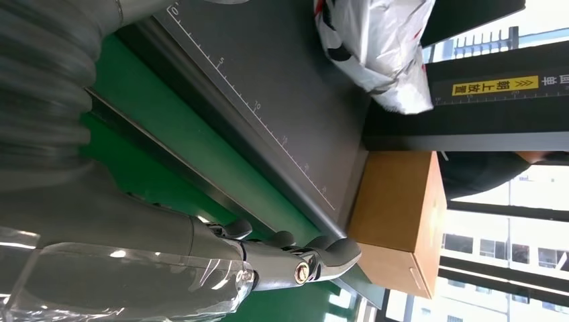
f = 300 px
Query: Depth to the point at (428, 112), please.
Result: The point at (428, 112) has a depth from the camera of 456 millimetres.
Query: Which has more distance from the camera: the point at (429, 32) or the point at (363, 241)?
Result: From the camera's viewpoint, the farther of the point at (363, 241) and the point at (429, 32) is the point at (429, 32).
Query: How much distance separates the camera from the point at (99, 110)?
Result: As far as I can tell, the point at (99, 110) is 226 millimetres from the camera.
Query: distance from camera to the point at (315, 229)?
Result: The distance between the lens and the point at (315, 229) is 449 millimetres.
Query: need distance the point at (428, 112) to the point at (363, 241)
Result: The vector from the point at (428, 112) to the point at (363, 241) has a length of 225 millimetres.
Query: How much distance lies between the point at (429, 32) and the point at (315, 229), point to point?
Result: Going straight from the point at (429, 32) to the point at (315, 229) covers 474 millimetres.
